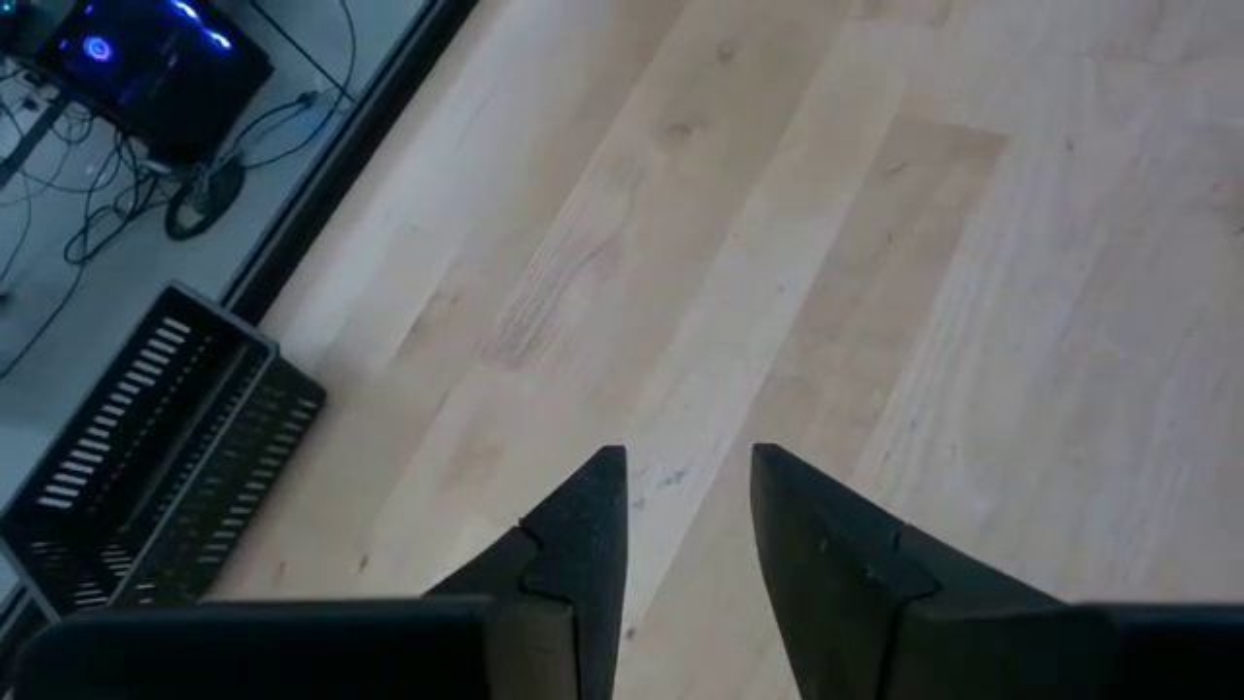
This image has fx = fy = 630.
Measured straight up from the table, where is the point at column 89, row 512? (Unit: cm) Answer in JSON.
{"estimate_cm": 2.0}

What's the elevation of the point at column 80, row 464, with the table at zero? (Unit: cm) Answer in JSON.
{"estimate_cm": 3.8}

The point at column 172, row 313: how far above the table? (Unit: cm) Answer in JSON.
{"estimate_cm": 4.5}

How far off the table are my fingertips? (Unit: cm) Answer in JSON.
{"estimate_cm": 14.5}

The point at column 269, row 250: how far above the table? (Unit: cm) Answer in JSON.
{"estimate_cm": 1.6}

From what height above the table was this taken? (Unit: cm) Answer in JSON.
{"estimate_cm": 25.1}

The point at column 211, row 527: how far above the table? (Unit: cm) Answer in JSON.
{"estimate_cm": 2.5}

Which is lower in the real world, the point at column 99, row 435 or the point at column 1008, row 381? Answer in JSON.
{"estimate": "point at column 1008, row 381"}

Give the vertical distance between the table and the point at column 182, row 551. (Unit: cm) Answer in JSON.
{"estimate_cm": 3.2}

